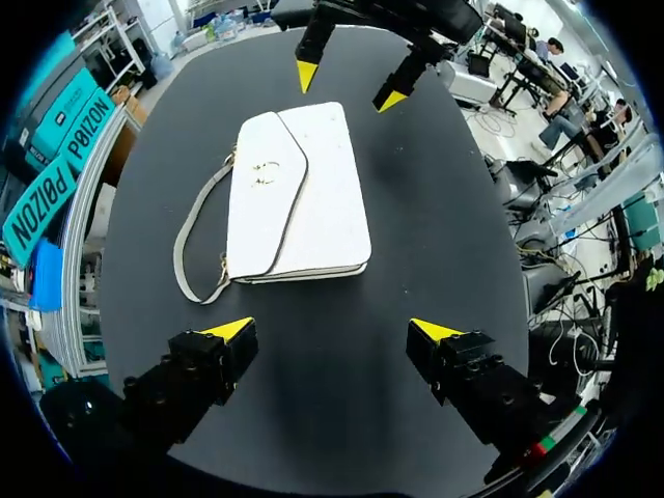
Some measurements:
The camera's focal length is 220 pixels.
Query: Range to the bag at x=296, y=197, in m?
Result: 0.190
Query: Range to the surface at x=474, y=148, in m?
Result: 0.278
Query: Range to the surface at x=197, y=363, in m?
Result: 0.057
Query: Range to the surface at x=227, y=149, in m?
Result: 0.277
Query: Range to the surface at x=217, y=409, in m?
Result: 0.189
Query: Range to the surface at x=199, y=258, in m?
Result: 0.236
